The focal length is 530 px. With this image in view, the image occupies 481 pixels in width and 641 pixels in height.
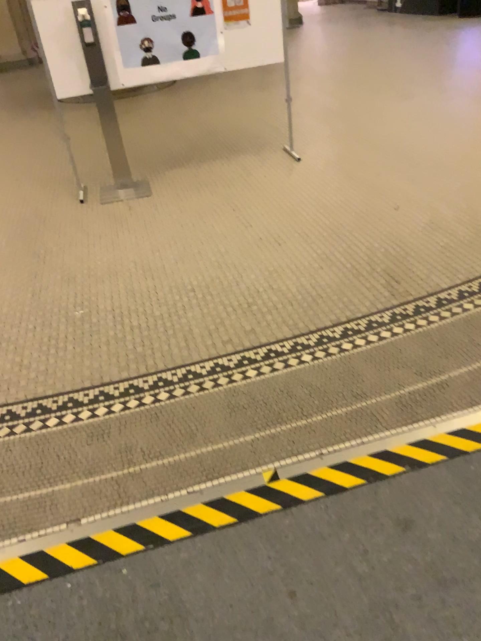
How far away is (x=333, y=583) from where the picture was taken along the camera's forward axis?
1424 millimetres

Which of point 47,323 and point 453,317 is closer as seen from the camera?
point 453,317

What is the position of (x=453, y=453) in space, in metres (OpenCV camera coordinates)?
(0.70, 0.46, 1.74)

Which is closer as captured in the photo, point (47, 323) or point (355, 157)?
point (47, 323)

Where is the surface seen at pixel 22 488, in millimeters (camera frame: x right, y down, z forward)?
(-751, 605, 1837)

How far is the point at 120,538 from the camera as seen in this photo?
1.61 meters

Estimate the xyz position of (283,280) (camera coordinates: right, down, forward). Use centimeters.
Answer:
(23, -18, 285)

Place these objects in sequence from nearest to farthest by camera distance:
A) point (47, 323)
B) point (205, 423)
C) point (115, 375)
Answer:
point (205, 423)
point (115, 375)
point (47, 323)

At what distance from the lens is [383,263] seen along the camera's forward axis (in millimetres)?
2891

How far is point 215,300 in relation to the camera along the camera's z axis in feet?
9.02

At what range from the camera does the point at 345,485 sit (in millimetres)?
1687

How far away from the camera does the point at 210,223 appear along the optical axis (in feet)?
12.0

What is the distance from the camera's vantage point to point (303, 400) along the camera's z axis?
2.05 metres

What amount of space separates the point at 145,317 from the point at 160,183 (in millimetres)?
2203

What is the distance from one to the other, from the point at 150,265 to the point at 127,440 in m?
1.44

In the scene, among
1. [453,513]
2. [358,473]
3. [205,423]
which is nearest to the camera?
[453,513]

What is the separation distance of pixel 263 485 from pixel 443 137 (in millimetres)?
4020

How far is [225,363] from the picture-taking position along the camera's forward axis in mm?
2303

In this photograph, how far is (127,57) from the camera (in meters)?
3.94

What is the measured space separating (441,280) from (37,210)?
3.16 metres

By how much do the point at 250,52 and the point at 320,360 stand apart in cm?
296

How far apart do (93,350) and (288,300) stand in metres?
0.98
